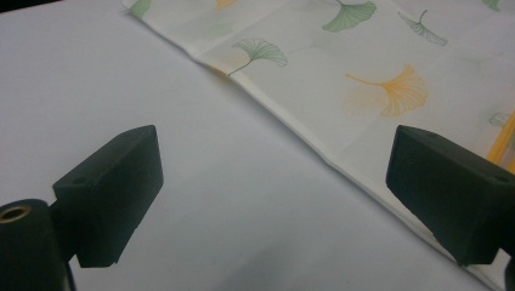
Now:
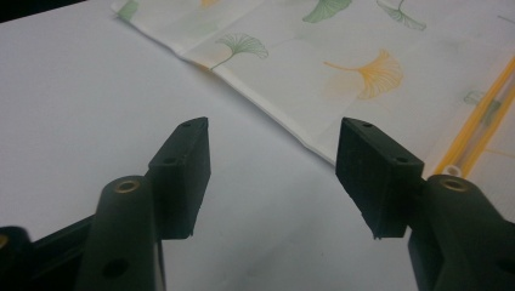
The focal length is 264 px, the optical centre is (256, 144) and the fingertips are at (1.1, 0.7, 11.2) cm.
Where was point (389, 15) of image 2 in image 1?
[410, 28]
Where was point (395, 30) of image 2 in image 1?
[417, 44]
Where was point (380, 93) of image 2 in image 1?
[405, 111]
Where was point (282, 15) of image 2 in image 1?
[301, 21]
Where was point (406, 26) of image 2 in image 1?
[427, 40]
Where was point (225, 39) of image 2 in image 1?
[242, 44]
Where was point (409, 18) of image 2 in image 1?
[431, 32]
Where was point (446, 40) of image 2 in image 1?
[469, 57]
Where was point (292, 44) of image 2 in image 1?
[311, 52]
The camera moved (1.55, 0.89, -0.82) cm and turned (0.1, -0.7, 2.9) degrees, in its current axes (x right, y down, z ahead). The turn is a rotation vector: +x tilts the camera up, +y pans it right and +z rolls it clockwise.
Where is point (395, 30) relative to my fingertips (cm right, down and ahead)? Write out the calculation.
Match in image 1: (417, 44)
Lens distortion: small
Without the rotation = (417, 44) rotated by (-0.1, 0.7, -2.9) degrees = (416, 36)
Shift in x = 416 - 395 = 21 px
Pixels from centre = 416 - 256 = 160 px
Depth = (focal length * move right - pixels from centre * move ahead) / shift = (264 * 1.55 - 160 * (-0.82)) / 21 = (409.2 - (-131.2)) / 21 = 540.4 / 21 = 25.7 cm
Right of the camera: about 13.7 cm
Down from the camera: about -11.3 cm
From the fingertips = (right, down, depth) - fingertips = (13.7, -11.3, 25.7) - (1.1, 0.7, 11.2) = (12.6, -12.0, 14.5) cm
Would closing now pinch that exact spot? no
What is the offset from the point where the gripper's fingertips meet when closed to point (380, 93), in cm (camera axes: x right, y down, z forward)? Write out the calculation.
Match in image 1: (405, 111)
Lens distortion: small
Without the rotation = (405, 111) rotated by (-0.1, 0.7, -2.9) degrees = (407, 104)
Shift in x = 407 - 380 = 27 px
Pixels from centre = 407 - 256 = 151 px
Depth = (focal length * move right - pixels from centre * move ahead) / shift = (264 * 1.55 - 151 * (-0.82)) / 27 = (409.2 - (-123.82)) / 27 = 533.02 / 27 = 19.7 cm
Right of the camera = (x - centre x) * depth / focal length = (380 - 256) * 19.7 / 264 = 9.3 cm
Down from the camera = (y - centre y) * depth / focal length = (93 - 144) * 19.7 / 264 = -3.8 cm
From the fingertips = (right, down, depth) - fingertips = (9.3, -3.8, 19.7) - (1.1, 0.7, 11.2) = (8.2, -4.5, 8.5) cm
Would closing now pinch that exact spot? no
